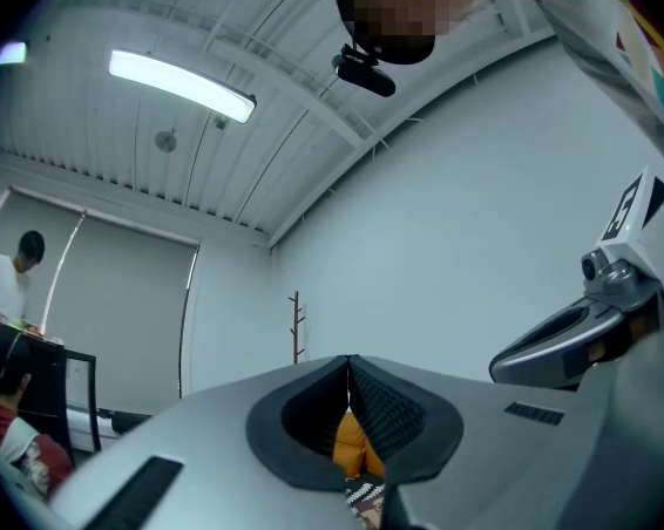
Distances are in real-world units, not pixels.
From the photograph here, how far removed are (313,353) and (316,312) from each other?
0.400m

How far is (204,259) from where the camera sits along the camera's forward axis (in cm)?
217.2

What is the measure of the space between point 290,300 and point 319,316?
0.654 metres

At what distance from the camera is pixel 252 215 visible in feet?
8.522

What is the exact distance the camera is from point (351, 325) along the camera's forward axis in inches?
53.25

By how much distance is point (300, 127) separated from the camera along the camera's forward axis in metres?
1.542

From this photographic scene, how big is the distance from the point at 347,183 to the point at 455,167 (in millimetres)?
1182

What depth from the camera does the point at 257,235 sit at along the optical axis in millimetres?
2880

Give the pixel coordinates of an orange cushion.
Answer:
(350, 447)

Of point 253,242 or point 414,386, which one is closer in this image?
point 414,386

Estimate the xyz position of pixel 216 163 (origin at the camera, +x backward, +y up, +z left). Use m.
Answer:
(-1.739, 1.178, 1.364)

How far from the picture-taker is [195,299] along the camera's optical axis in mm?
1903

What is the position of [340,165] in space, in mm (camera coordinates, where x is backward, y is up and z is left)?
(-1755, 1063, -81)

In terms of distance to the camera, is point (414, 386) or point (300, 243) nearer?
point (414, 386)

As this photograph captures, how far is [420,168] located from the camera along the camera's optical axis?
1200 mm

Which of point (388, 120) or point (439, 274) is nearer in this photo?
point (439, 274)

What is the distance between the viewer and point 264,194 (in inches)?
89.16

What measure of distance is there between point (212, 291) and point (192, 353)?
800mm
